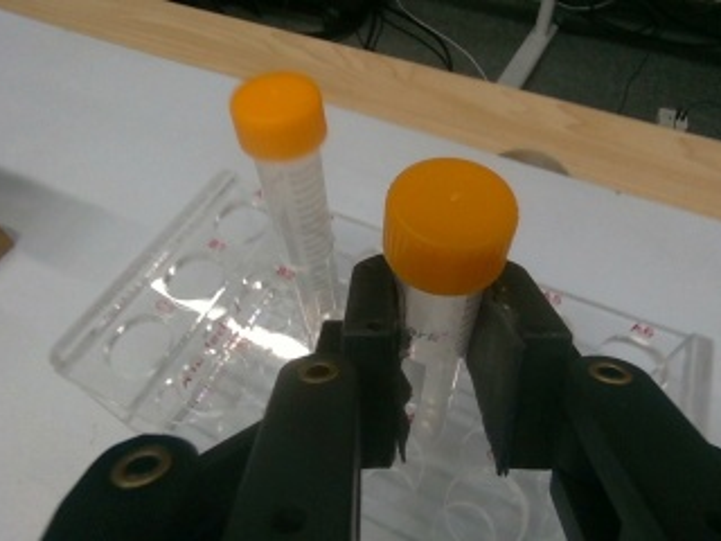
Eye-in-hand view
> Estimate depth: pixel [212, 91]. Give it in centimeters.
32
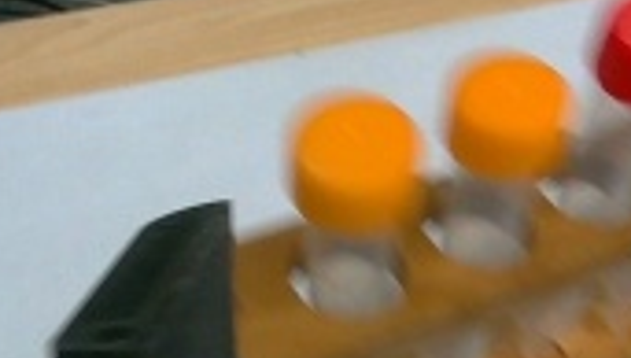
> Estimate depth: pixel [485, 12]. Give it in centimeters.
43
